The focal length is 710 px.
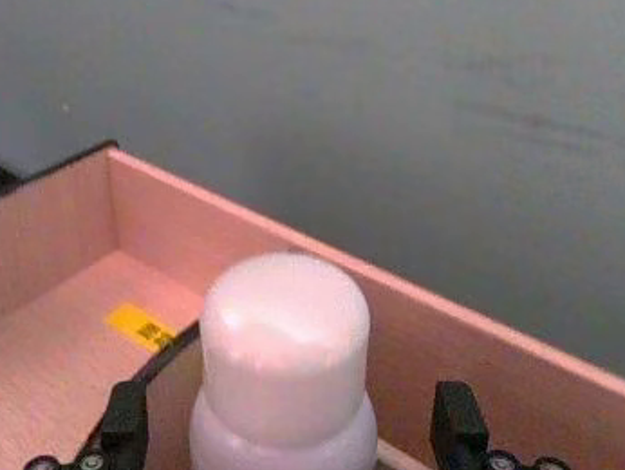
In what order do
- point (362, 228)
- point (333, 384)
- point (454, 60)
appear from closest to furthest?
point (333, 384) < point (454, 60) < point (362, 228)

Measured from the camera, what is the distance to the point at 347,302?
148 millimetres

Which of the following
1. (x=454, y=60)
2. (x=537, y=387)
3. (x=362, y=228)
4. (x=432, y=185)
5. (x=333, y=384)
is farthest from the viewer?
(x=362, y=228)

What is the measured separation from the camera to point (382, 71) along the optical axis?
318 mm

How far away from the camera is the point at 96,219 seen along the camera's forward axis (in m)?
0.319

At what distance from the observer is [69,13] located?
16.81 inches

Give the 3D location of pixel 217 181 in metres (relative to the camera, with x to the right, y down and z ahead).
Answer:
(-0.057, -0.032, 0.419)

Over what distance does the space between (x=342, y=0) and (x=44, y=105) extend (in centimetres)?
27.5

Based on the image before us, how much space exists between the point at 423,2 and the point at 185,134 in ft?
0.589

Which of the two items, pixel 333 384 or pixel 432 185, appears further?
pixel 432 185

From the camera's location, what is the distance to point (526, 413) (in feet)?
0.756

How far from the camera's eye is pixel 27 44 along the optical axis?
1.541 ft

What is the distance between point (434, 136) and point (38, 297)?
18.9cm

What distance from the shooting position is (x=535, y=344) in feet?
0.727

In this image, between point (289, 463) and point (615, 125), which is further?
point (615, 125)

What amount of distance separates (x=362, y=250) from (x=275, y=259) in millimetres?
221

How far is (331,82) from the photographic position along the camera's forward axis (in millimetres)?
336

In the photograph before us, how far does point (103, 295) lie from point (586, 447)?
7.78 inches

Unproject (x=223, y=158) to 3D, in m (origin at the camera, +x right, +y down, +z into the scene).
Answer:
(-0.052, -0.045, 0.407)

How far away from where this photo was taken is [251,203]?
0.411 m

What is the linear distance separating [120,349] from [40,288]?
2.06 inches

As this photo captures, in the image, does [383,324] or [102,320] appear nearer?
[383,324]

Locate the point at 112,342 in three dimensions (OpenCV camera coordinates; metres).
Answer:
(-0.082, 0.044, 0.289)
